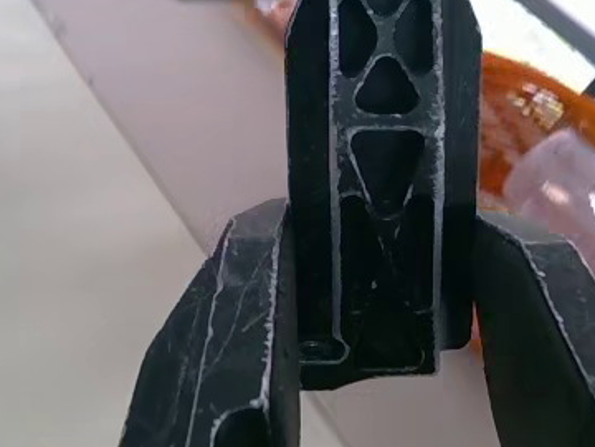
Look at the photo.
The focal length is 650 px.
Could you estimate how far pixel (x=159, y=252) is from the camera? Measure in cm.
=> 33.9 centimeters
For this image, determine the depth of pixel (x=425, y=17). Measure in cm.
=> 8.2 centimeters
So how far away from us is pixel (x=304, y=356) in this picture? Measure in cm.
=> 9.4 centimeters
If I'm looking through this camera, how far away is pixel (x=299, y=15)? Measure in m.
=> 0.086 meters
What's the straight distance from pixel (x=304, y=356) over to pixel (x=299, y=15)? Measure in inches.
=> 1.9 inches
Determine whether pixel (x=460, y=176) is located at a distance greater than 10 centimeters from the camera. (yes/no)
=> no
